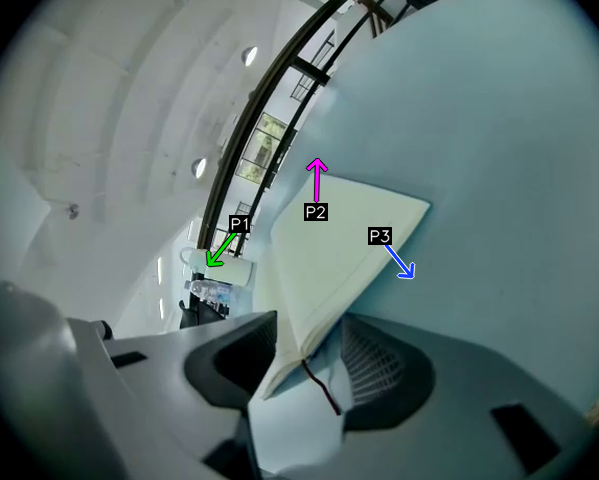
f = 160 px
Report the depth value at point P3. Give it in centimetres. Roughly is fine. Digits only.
8
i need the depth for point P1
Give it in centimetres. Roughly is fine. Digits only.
41
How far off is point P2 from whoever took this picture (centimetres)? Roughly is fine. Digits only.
27
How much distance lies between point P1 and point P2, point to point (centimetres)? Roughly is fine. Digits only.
38
